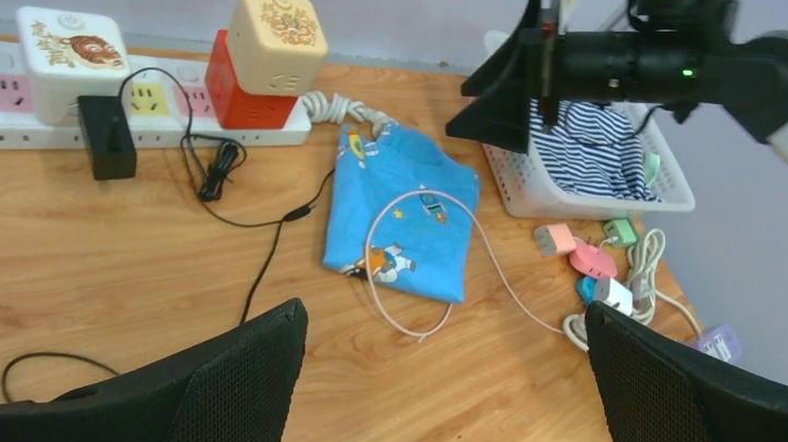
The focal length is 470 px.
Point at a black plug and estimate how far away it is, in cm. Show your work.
Position in the image: (101, 111)
Opposite edges: (97, 96), (118, 178)
Apparent span = √((118 − 97)² + (178 − 96)²) = 85 px
Actual span ≈ 5.7 cm
Distance from the camera = focal length × actual span ÷ apparent span = 470 × 5.7 ÷ 85 = 31.5 cm
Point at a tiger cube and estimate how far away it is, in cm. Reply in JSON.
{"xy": [75, 54], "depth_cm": 30.9}
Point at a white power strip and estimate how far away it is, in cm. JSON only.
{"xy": [8, 127], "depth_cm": 32.3}
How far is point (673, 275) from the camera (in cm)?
84.9
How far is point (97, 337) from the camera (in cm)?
31.9
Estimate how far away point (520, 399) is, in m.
0.493
